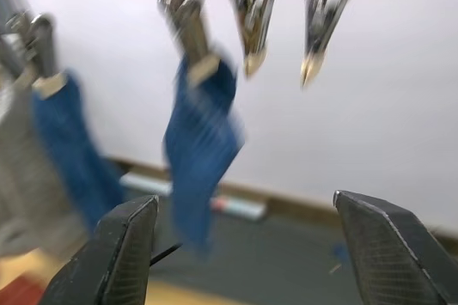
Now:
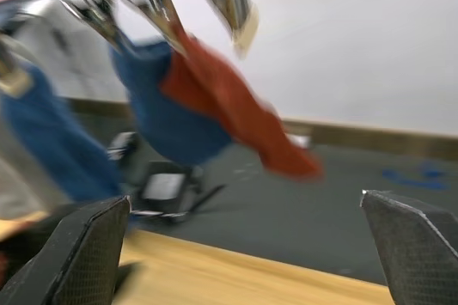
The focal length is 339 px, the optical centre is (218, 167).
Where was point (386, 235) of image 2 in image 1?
on the gripper
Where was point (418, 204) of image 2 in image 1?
on the gripper
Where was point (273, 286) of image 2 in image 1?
out of view
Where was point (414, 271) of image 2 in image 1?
on the gripper
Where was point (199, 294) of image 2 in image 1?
out of view
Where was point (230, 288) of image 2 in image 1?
out of view
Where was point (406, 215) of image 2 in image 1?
on the gripper
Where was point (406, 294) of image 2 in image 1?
on the gripper
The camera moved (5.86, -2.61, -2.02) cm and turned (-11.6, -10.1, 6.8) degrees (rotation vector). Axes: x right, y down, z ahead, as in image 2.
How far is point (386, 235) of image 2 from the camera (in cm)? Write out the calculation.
In image 1: it moves with the camera, so can't triangulate
Estimated depth: about 9.0 cm
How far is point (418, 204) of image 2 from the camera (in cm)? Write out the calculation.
In image 1: it moves with the camera, so can't triangulate
Estimated depth: about 8.2 cm
